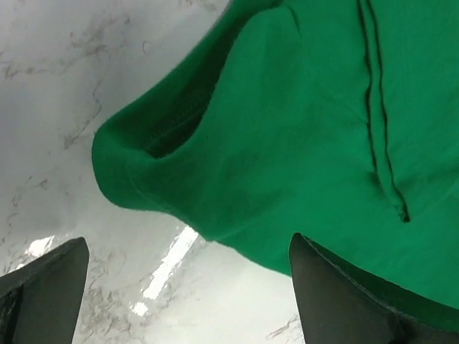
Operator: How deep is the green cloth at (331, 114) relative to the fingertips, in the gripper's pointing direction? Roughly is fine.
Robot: 7cm.
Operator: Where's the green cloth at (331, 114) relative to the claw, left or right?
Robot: Right.
